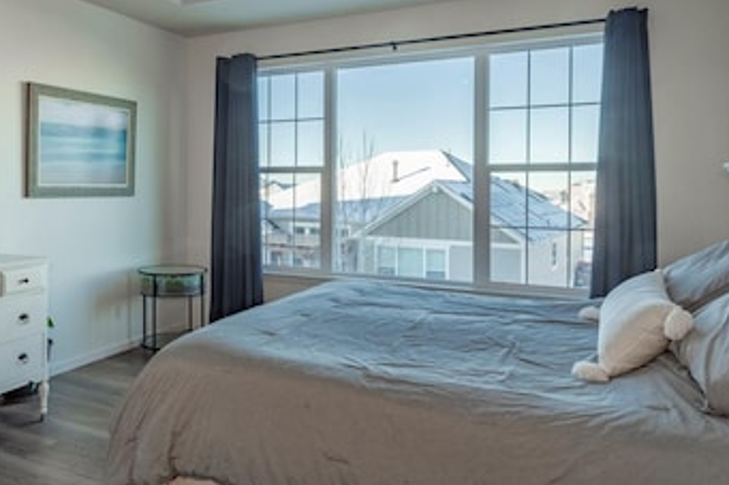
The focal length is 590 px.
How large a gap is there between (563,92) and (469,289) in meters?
1.40

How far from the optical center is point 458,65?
4.21 meters

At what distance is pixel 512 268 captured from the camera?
420cm

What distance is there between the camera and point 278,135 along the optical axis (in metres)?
4.72

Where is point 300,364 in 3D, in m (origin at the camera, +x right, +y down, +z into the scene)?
(-0.22, 0.39, 1.96)

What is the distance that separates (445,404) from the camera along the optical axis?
179 cm

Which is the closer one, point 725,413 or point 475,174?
point 725,413

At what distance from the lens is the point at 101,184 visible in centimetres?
396

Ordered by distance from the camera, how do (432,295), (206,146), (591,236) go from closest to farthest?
(432,295), (591,236), (206,146)

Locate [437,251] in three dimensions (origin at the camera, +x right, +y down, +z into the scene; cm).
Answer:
(47, 4, 438)

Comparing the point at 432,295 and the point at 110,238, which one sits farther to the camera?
the point at 110,238

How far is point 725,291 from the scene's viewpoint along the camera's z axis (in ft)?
8.00

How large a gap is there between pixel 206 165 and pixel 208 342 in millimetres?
2993

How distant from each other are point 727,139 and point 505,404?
2695 mm

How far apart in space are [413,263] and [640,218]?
1.41 meters

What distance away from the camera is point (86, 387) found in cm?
349

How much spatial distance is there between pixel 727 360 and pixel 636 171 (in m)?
2.20

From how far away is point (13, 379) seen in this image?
2.79 m

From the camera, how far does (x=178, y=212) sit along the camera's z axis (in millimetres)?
4833

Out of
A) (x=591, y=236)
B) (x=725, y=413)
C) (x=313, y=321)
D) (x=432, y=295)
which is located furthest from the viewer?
(x=591, y=236)

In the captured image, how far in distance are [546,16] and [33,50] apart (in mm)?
3236

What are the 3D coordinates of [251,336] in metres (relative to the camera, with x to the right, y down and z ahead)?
(-0.44, 0.35, 2.20)
